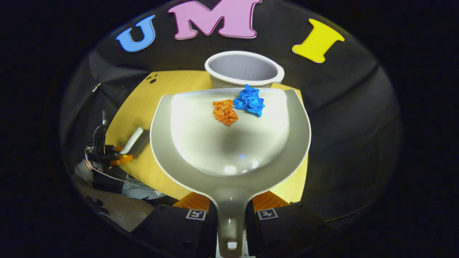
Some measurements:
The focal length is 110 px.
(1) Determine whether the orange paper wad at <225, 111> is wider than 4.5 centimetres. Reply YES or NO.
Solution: NO
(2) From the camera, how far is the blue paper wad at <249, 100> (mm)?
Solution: Somewhere near 161 millimetres.
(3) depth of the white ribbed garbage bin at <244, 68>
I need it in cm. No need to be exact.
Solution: It's about 40 centimetres away.
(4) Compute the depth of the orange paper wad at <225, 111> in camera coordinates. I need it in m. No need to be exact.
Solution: The camera is 0.17 metres from the orange paper wad at <225, 111>.
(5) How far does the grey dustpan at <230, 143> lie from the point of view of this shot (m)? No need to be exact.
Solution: It's roughly 0.16 metres from the lens.
